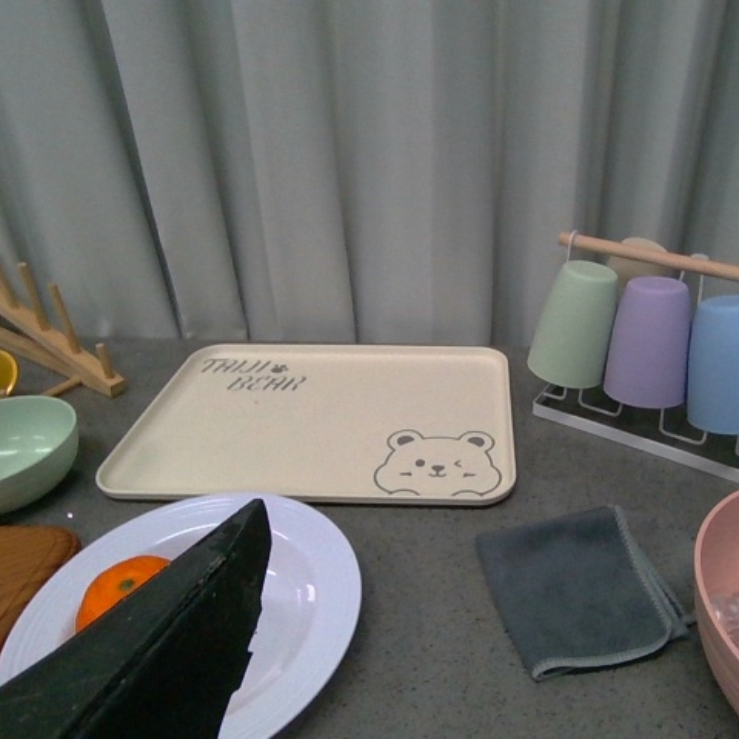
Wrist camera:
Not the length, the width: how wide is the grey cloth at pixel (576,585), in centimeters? 13 centimeters.
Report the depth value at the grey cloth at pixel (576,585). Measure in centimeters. 45 centimeters.
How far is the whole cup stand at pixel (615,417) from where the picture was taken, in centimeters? 65 centimeters.
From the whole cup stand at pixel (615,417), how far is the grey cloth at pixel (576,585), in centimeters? 24 centimeters.
